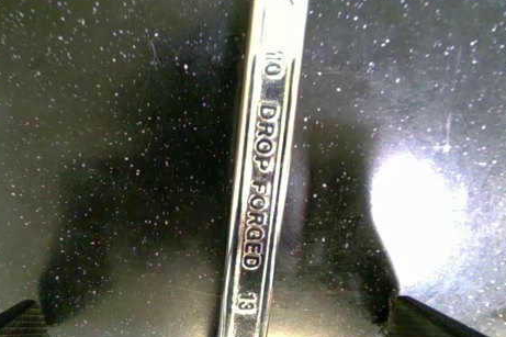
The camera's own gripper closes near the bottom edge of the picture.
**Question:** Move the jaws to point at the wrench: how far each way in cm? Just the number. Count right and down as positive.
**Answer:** [1.2, -4.0]

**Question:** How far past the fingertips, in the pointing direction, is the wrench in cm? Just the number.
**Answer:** 0.6

